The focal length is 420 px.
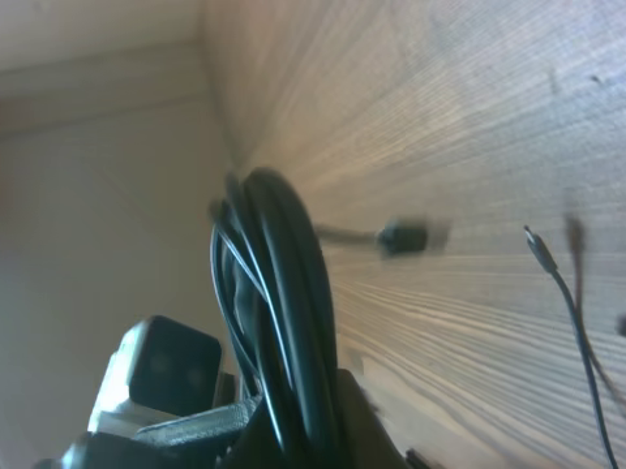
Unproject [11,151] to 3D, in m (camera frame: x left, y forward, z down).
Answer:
(0.540, 0.757, -0.148)

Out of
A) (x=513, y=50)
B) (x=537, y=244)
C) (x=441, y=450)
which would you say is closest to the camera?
(x=513, y=50)

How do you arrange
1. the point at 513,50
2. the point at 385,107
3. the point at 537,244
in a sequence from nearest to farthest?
the point at 513,50, the point at 537,244, the point at 385,107

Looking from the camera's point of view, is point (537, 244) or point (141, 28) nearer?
point (537, 244)

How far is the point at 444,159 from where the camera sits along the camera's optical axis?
0.950 feet

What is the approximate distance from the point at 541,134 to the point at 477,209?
71mm

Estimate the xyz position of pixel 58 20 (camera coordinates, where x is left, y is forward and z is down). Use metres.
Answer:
(0.404, 0.668, -0.340)

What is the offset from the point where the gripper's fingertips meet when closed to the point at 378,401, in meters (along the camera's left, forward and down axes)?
(-0.090, 0.487, 0.197)

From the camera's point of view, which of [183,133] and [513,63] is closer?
[513,63]

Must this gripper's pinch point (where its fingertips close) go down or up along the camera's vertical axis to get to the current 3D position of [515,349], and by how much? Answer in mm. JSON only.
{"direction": "down", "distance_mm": 45}

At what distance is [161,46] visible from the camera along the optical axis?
0.82 meters

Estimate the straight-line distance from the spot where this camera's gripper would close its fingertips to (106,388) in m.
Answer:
0.14

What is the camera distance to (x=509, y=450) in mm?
336

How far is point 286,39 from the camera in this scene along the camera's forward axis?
1.502ft

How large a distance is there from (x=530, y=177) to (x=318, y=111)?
26.3cm

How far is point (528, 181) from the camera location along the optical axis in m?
0.23

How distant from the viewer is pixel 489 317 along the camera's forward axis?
30.3 cm

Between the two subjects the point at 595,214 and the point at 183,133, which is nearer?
the point at 595,214

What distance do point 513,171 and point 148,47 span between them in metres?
0.79

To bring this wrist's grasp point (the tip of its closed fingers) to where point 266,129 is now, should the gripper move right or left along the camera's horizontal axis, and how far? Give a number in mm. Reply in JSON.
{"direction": "left", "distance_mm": 69}

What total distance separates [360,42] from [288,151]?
0.25m

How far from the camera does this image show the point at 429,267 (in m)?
0.35

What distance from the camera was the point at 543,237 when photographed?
0.24 m

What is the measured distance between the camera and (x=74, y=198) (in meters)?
0.78

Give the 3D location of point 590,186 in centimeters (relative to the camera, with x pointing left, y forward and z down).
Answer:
(-13.3, 20.0, -2.3)

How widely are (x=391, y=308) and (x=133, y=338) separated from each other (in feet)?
0.99

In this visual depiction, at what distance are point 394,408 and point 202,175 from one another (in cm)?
56.1
